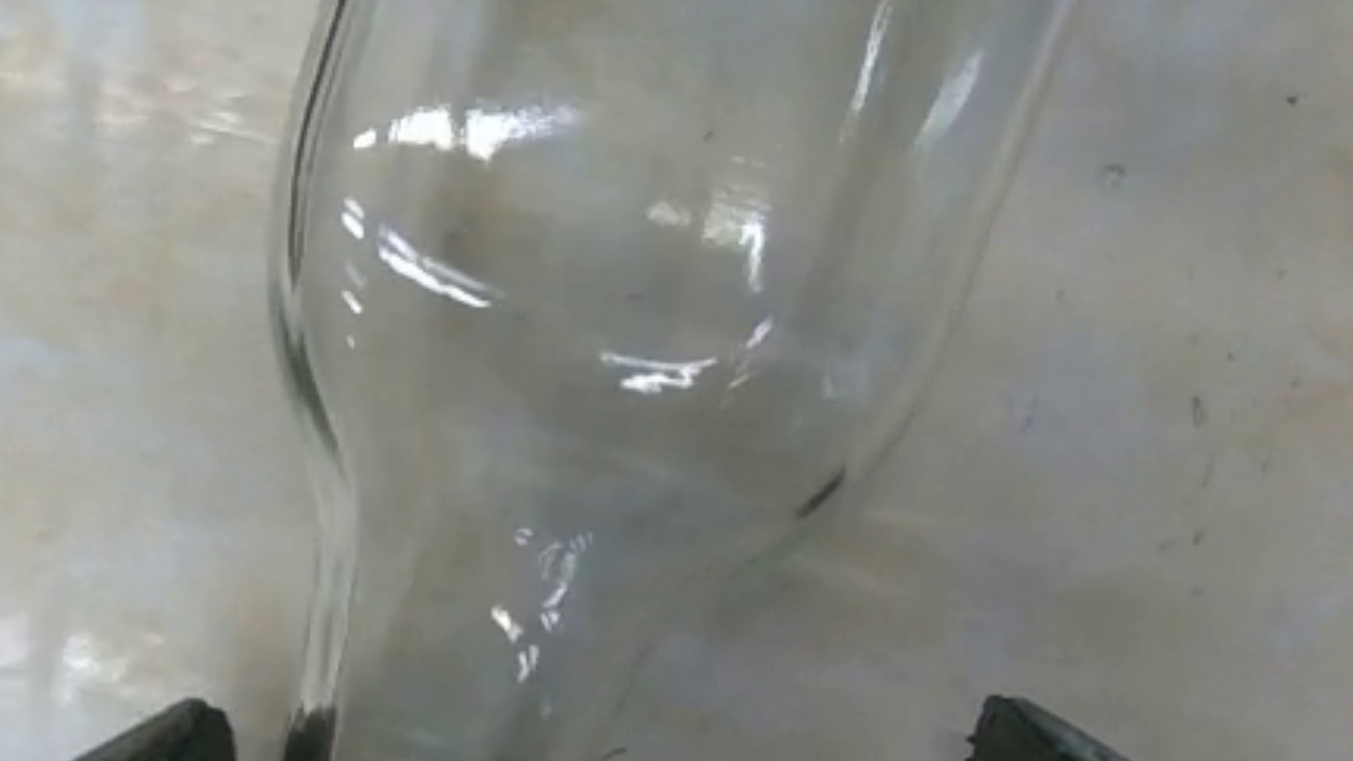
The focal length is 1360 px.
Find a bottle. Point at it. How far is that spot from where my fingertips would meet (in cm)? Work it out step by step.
Where the fingertips would meet: at (603, 729), depth ~ 14.9 cm
Bottle: at (699, 1), depth ~ 14.5 cm
Ahead = object depth - fingertip depth = 14.5 - 14.9 = -0.4 cm
Right of the fingertips ~ 1.0 cm
Down from the fingertips ~ -7.8 cm
Total distance = sqrt(ahead**2 + right**2 + down**2) = sqrt((-0.4)**2 + 1.0**2 + (-7.8)**2) = 7.9 cm
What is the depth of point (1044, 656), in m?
0.160
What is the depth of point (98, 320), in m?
0.147
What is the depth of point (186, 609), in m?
0.153
